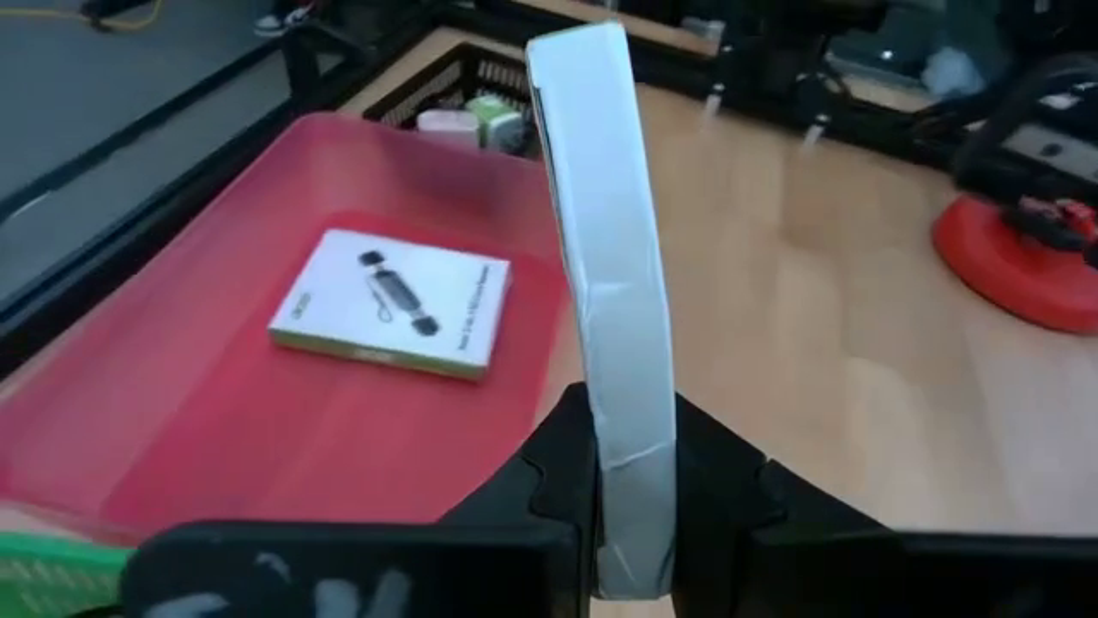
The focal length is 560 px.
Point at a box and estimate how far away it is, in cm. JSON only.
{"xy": [395, 301], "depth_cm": 32.0}
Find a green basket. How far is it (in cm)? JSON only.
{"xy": [59, 574], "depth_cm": 18.5}
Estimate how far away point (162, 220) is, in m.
0.325
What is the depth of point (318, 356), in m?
0.308
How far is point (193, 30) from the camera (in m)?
2.092
